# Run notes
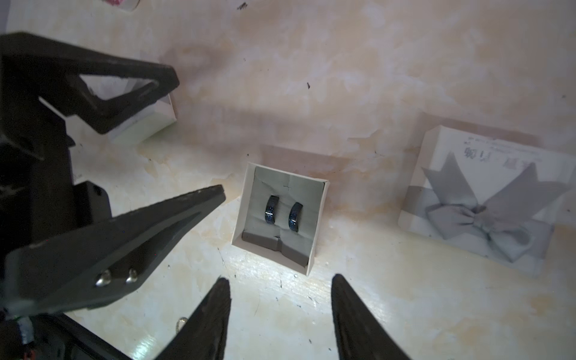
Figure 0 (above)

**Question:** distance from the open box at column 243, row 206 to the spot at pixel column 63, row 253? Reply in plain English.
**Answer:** ~134 mm

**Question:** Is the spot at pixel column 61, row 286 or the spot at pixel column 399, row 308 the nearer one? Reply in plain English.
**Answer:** The spot at pixel column 61, row 286.

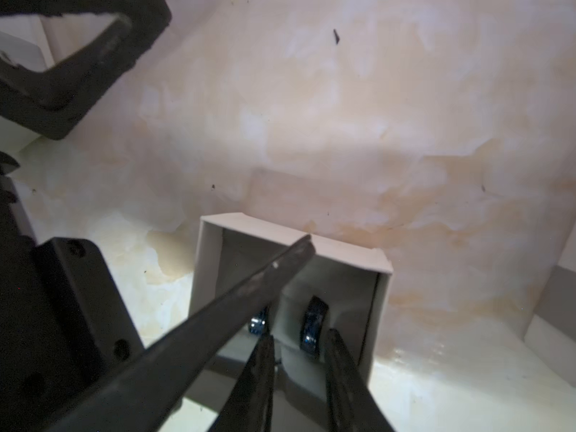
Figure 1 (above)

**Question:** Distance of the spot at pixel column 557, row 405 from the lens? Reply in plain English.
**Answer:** Close to 93 mm.

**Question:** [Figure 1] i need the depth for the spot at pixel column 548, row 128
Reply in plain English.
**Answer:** Somewhere near 86 mm.

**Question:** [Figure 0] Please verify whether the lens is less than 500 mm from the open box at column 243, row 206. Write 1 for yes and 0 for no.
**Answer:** 1

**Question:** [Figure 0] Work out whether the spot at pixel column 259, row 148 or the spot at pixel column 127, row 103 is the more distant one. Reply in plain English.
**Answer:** The spot at pixel column 259, row 148.

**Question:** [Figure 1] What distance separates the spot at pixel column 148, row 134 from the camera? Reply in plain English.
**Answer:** The spot at pixel column 148, row 134 sits about 141 mm away.

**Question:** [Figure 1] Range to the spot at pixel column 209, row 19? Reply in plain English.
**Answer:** The depth is 123 mm.

